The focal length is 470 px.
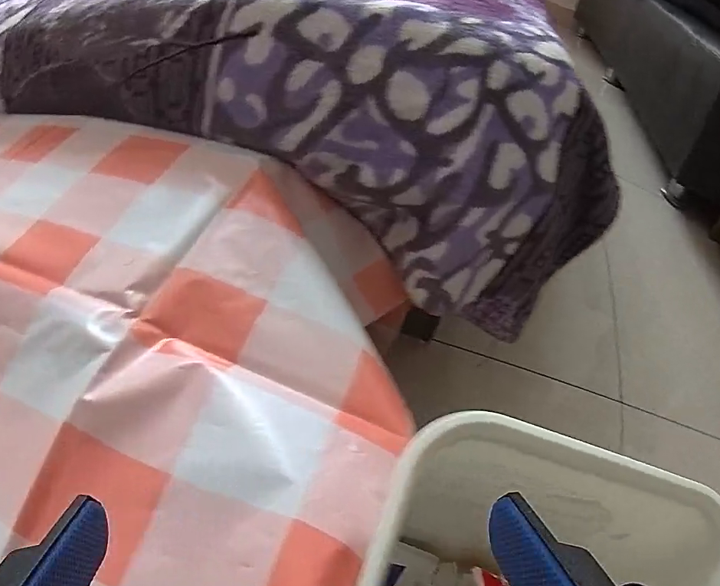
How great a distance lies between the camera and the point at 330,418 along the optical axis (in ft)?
0.707

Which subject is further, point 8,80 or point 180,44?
point 8,80

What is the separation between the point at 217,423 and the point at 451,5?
37.3 centimetres

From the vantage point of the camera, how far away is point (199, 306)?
23.8cm

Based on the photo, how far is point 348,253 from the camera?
39.7 centimetres

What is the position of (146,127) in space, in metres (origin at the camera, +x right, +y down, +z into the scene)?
(-0.169, -0.143, 0.346)

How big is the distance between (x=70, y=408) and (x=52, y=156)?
234 millimetres

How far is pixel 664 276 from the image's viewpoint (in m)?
0.734

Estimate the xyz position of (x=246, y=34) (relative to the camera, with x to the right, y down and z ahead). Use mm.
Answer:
(-81, -206, 325)

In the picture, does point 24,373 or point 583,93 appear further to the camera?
point 583,93

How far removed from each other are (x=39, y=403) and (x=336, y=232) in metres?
0.264

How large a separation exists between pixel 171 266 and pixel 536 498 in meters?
0.245

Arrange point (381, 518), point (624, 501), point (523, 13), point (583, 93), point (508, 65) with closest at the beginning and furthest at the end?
point (381, 518)
point (624, 501)
point (508, 65)
point (583, 93)
point (523, 13)

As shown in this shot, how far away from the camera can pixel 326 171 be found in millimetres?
357

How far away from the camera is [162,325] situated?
0.225 meters

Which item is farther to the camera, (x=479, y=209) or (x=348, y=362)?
(x=479, y=209)

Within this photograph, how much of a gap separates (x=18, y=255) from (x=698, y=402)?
81.8 cm

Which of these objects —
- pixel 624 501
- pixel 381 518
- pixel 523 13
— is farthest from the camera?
pixel 523 13

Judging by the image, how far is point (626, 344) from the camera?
614 mm

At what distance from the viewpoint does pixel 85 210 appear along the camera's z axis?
0.266m

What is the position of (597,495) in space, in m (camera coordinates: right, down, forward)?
(0.136, 0.104, 0.221)

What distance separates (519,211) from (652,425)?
0.409 metres

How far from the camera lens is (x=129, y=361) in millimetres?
203
